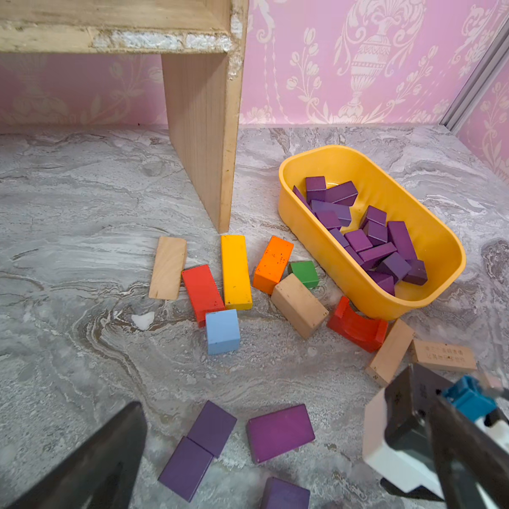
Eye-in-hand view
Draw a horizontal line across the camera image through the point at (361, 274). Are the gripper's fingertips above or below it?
Below
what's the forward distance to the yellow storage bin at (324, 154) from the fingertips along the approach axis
382 mm
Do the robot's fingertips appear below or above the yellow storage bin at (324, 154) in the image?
Below
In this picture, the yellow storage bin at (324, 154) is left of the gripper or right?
Right
